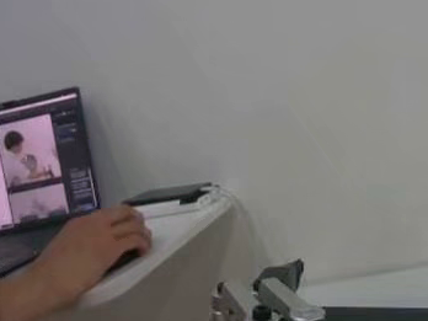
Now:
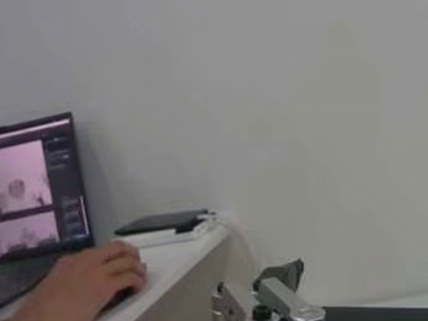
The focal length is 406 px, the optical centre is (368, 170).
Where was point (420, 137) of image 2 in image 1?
[419, 110]
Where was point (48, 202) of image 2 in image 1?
[58, 174]
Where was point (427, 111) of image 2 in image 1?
[426, 85]
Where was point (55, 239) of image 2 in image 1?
[65, 210]
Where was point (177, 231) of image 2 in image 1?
[181, 202]
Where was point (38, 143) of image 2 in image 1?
[47, 117]
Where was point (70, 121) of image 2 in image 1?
[77, 95]
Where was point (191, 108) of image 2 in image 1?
[194, 83]
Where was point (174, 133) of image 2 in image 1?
[178, 107]
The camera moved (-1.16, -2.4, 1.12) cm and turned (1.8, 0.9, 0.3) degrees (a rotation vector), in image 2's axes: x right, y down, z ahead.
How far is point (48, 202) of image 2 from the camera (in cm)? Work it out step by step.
In image 1: (58, 174)
Lens distortion: too large to triangulate
Depth by eye ≈ 72.8 cm
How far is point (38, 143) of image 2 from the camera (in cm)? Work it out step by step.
In image 1: (47, 117)
Lens distortion: too large to triangulate
Depth by eye ≈ 72.8 cm
